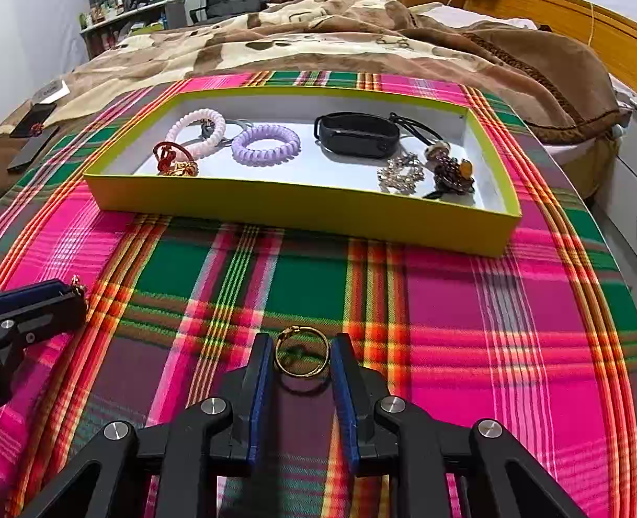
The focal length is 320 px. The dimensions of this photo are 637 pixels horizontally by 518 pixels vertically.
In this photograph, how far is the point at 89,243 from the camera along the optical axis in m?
0.180

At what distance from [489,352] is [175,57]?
0.967m

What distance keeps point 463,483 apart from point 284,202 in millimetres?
149

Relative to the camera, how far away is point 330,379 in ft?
0.417

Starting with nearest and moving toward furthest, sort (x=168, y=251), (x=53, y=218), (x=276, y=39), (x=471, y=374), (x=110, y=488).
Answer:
1. (x=110, y=488)
2. (x=471, y=374)
3. (x=168, y=251)
4. (x=53, y=218)
5. (x=276, y=39)

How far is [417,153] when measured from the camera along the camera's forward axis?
238 millimetres

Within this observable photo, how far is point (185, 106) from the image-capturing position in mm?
282

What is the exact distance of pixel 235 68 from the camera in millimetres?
604

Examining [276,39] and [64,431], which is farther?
[276,39]

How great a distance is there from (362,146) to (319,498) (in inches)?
8.41

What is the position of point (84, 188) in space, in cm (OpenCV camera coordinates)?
(-20.6, -6.3, 22.6)

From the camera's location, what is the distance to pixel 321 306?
15.2 cm

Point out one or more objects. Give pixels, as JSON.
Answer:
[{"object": "gold ring", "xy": [302, 349]}]

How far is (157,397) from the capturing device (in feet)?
0.389

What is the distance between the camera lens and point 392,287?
158 millimetres

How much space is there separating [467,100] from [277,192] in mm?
321

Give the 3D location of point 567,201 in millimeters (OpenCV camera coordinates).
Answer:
(212, -48, 209)

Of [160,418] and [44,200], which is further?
[44,200]
